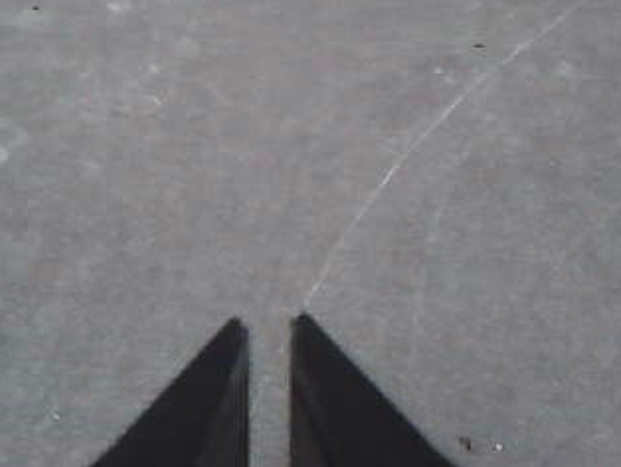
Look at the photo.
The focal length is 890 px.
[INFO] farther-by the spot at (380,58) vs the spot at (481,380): 15 cm
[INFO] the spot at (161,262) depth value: 30 cm
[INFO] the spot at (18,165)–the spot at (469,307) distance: 17 cm
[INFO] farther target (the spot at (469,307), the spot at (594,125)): The spot at (594,125)
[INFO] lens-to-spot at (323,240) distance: 32 cm
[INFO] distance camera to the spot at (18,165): 33 cm
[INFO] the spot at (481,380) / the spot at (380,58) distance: 20 cm
